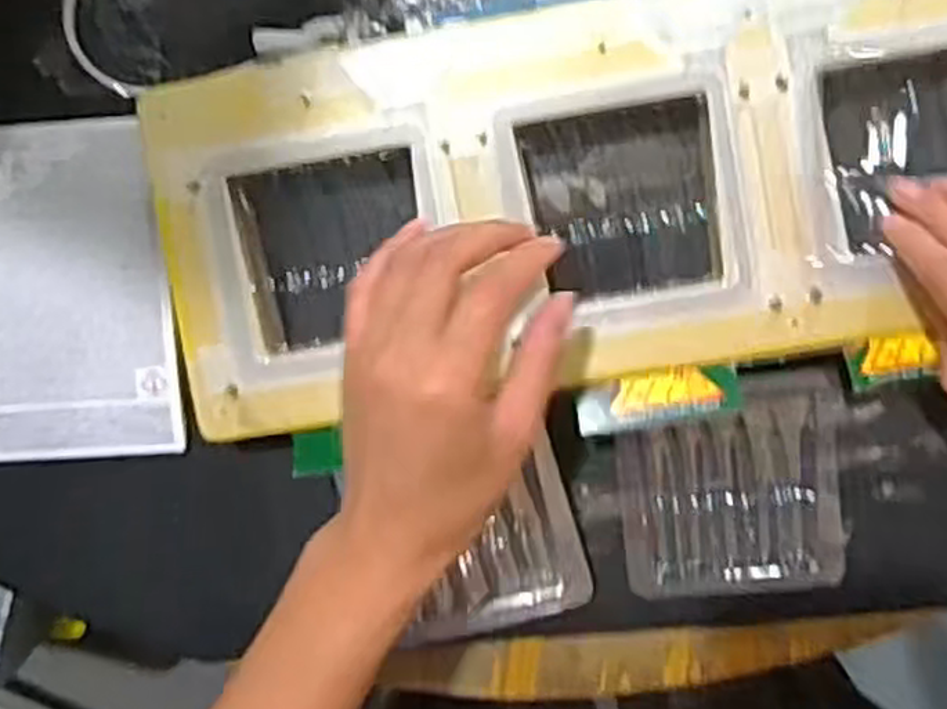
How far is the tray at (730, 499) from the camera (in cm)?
48.4
